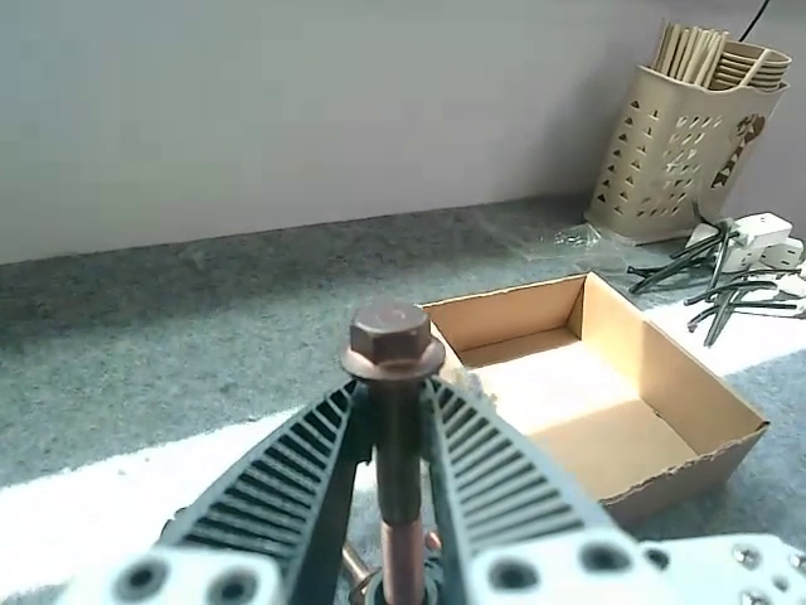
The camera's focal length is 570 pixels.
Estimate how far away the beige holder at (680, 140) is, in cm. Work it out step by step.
Physical size ≈ 17.4 cm
Opposite edges: (650, 242), (708, 90)
Size in the image = sqrt((708 - 650)^2 + (242 - 90)^2) = 163 px
Distance = focal length * physical size / size in the image = 570 * 17.4 / 163 = 60.8 cm
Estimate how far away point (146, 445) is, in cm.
32.0
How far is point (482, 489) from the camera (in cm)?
9.1
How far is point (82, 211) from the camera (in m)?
0.48
